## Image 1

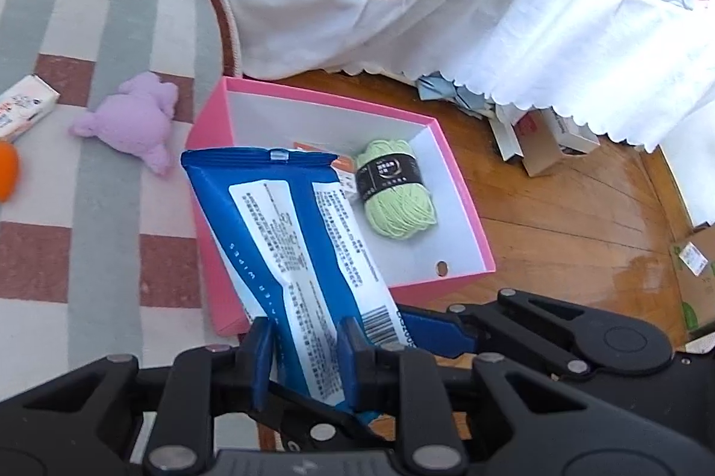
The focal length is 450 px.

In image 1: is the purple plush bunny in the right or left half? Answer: Left.
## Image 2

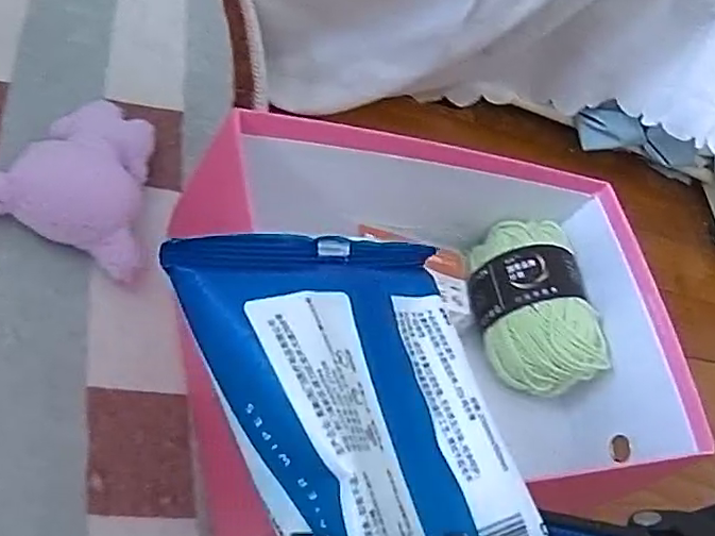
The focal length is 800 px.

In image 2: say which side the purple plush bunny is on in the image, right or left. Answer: Left.
